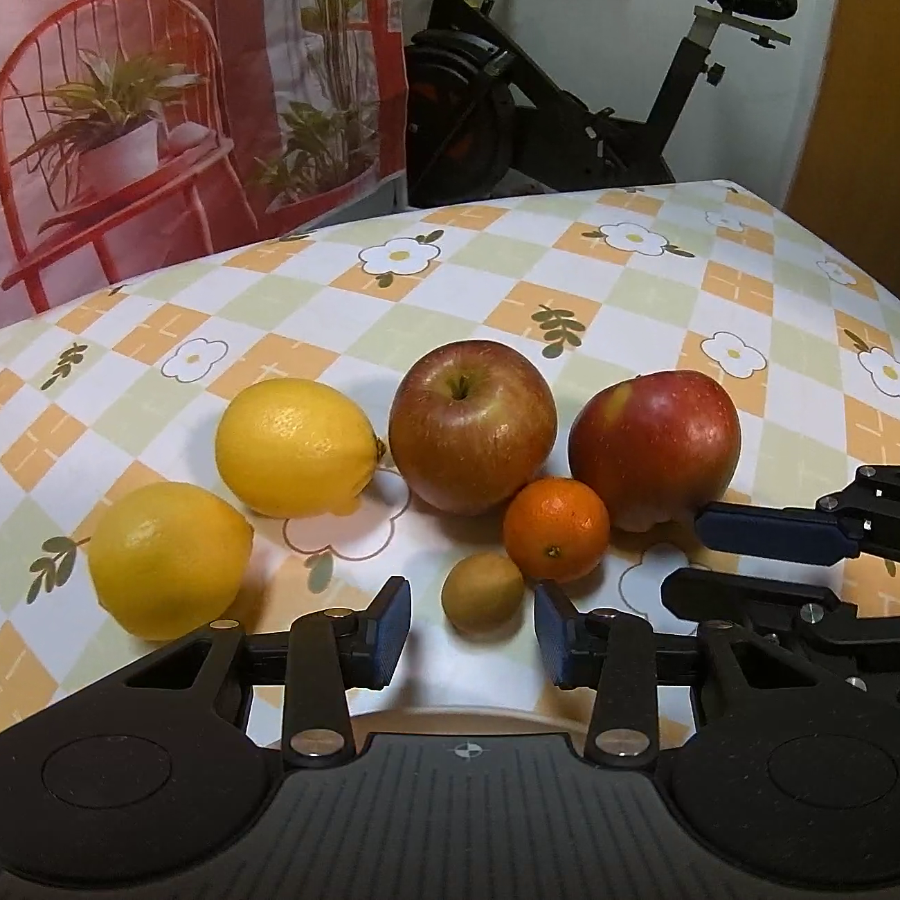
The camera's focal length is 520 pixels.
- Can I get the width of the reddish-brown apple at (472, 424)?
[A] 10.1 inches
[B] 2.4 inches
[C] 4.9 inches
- B
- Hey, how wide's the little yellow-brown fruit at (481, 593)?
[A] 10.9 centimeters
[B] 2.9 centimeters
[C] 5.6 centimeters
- B
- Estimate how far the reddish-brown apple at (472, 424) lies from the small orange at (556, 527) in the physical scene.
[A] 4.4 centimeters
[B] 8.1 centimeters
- A
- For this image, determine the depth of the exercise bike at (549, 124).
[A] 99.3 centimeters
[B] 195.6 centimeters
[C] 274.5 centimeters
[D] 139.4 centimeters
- A
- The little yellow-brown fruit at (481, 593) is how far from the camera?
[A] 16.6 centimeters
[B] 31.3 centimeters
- A
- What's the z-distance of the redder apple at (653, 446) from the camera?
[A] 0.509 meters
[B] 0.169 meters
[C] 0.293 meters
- B
